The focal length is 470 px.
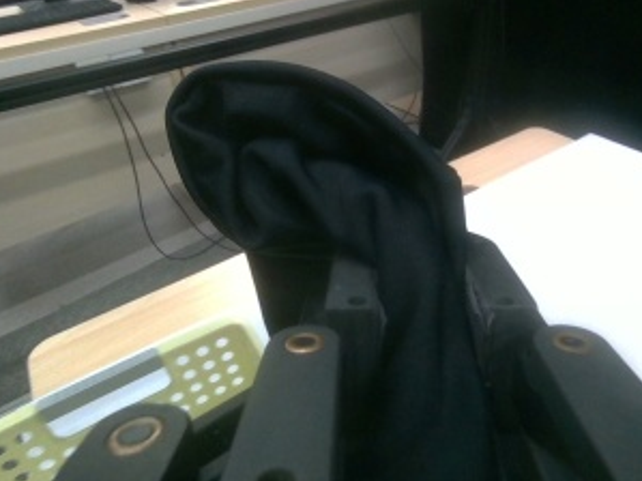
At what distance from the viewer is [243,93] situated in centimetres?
11.5

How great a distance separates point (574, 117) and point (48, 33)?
1.354m

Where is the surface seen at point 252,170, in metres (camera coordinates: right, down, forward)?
(-0.017, -0.017, 0.118)

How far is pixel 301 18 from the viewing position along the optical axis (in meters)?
1.308

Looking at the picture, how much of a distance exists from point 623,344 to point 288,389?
0.435 m

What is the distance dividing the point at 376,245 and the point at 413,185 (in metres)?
0.020

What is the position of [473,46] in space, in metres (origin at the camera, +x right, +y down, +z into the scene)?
(0.487, -0.621, 1.442)

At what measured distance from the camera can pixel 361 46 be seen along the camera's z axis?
1.675 m

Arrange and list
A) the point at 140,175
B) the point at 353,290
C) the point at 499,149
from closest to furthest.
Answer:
the point at 353,290
the point at 499,149
the point at 140,175

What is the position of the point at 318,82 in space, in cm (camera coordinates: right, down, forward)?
(0.0, -3.7, 10.9)

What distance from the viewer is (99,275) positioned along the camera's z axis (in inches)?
61.01

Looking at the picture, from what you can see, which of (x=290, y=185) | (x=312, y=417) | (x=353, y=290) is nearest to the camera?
(x=312, y=417)

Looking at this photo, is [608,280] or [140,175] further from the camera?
[140,175]

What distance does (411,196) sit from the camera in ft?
0.362

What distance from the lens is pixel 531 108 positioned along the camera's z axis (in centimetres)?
129.5

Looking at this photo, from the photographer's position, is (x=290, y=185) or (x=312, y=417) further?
(x=290, y=185)

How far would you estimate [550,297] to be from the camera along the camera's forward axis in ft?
1.460

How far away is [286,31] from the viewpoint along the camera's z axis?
125.1 centimetres

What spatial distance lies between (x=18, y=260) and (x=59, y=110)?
2.166 feet

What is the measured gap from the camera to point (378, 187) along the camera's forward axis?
4.34 inches

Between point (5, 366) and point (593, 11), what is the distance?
1.700m

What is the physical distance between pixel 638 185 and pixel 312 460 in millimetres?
673

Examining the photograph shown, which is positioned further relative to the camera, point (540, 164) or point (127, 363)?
point (540, 164)
